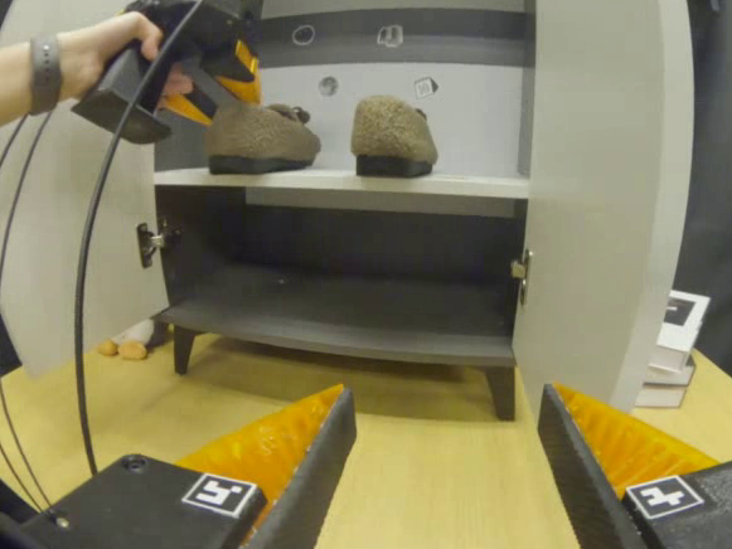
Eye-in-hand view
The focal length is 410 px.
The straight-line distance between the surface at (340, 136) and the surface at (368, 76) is 12.9 centimeters.
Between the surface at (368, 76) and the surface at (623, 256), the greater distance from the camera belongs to the surface at (368, 76).
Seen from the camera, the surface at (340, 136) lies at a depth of 66.1 centimeters.
